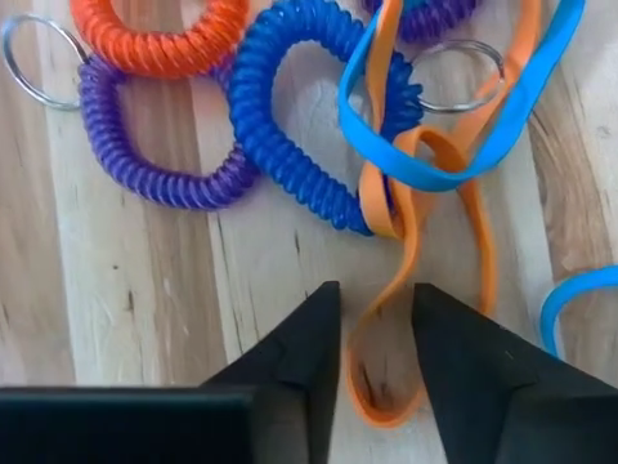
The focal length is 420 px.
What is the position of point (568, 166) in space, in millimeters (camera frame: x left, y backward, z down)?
(-58, -89, -14)

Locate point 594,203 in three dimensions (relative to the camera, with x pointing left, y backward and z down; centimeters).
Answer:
(-6.3, -8.8, -0.6)

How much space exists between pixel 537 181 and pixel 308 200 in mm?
51

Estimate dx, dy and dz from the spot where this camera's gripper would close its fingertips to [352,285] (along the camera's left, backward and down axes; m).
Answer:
(0.007, 0.010, -0.007)

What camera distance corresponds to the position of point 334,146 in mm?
99

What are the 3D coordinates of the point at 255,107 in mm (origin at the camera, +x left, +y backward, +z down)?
(11, -91, -27)

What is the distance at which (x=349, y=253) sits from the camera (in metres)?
0.10

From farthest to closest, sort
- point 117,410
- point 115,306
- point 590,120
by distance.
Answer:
point 115,306
point 590,120
point 117,410

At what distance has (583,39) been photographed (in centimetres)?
8.8

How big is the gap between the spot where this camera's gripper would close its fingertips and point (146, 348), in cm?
6.0

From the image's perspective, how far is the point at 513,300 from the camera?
0.09 metres

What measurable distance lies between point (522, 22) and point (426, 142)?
0.115ft

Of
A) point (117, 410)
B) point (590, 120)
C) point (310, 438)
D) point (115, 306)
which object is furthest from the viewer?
point (115, 306)

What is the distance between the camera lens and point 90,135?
105mm

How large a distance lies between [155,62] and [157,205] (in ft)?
0.11

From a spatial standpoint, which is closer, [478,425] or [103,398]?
[103,398]

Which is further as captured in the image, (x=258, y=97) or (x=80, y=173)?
(x=80, y=173)

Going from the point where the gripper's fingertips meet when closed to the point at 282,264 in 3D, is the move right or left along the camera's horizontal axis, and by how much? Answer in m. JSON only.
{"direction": "left", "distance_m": 0.024}

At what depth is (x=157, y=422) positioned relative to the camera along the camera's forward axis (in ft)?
0.12

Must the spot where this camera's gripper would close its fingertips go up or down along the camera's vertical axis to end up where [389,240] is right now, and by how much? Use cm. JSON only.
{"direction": "up", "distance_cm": 1.8}

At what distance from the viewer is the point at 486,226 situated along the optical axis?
0.296ft

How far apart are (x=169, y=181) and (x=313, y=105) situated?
0.127 feet

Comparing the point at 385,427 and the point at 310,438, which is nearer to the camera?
the point at 310,438

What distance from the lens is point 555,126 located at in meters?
0.09

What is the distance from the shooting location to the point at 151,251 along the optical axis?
109 millimetres

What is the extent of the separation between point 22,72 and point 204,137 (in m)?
0.05

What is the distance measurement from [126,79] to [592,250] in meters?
0.12
